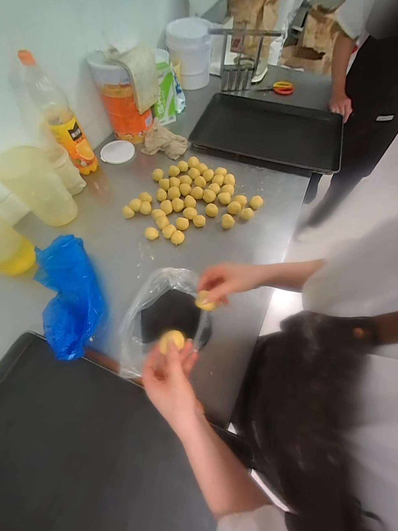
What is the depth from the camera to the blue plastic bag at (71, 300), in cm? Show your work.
Opposite edges: (60, 235), (81, 357)
True size parallel to the image plane ≈ 32.5 cm
Size in pixels = √((81 − 60)² + (357 − 235)²) = 124 px
Focal length ≈ 210 px
Depth = focal length × true size ÷ size in pixels = 210 × 32.5 ÷ 124 = 55.0 cm
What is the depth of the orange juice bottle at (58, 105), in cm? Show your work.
Opposite edges: (21, 49), (92, 172)
True size parallel to the image plane ≈ 45.8 cm
Size in pixels = √((92 − 21)² + (172 − 49)²) = 142 px
Depth = focal length × true size ÷ size in pixels = 210 × 45.8 ÷ 142 = 67.7 cm
